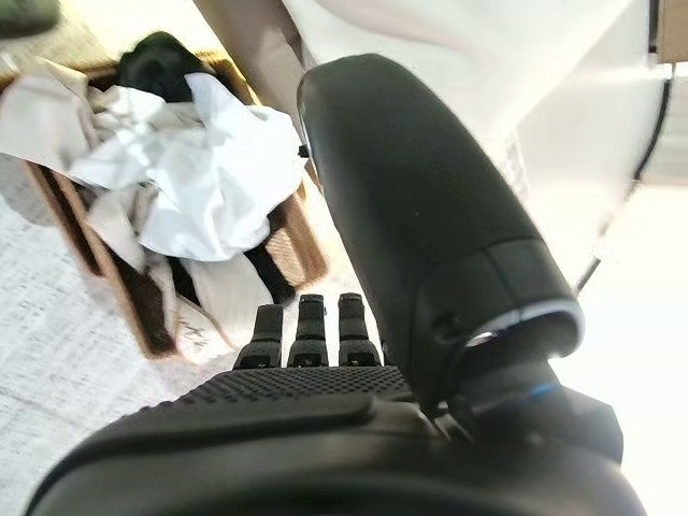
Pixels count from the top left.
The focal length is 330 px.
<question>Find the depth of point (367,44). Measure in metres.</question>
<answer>0.466 metres</answer>
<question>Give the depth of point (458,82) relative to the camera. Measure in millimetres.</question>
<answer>494 millimetres</answer>
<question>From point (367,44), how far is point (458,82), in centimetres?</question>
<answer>14.8 centimetres</answer>
